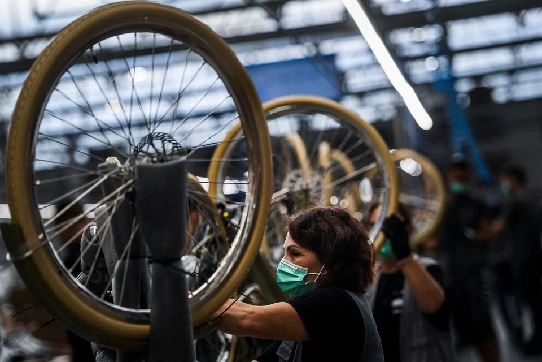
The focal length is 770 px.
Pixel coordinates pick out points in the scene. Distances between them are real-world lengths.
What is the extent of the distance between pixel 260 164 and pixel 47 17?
9.46 metres

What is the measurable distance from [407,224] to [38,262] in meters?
2.42

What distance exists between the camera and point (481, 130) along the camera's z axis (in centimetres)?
2580

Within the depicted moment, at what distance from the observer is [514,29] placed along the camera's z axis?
1733 cm

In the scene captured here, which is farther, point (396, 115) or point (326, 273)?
point (396, 115)

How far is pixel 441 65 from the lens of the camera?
13.7m

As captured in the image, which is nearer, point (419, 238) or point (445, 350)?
point (445, 350)

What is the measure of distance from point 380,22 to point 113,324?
35.9 ft

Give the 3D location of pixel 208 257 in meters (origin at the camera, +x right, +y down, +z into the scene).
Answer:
(-0.25, 0.30, 3.01)

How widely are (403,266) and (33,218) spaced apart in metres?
2.16

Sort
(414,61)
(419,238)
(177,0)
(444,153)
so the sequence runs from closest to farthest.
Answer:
(419,238) → (177,0) → (414,61) → (444,153)

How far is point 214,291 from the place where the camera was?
1.89m

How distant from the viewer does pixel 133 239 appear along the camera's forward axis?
5.86 ft

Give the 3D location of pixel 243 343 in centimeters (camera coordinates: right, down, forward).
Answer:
(-12, 72, 343)

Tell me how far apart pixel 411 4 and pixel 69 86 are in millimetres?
8373

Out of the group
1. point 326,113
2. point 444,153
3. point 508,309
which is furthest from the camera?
point 444,153

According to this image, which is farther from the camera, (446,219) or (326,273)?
(446,219)

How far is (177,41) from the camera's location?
1.93 meters

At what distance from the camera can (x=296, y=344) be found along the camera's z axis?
7.03 ft

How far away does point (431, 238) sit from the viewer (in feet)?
25.6

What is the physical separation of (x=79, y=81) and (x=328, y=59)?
6.23 metres

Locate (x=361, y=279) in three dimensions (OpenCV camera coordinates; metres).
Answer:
(0.26, 0.28, 2.19)

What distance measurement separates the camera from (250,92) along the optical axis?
1998mm
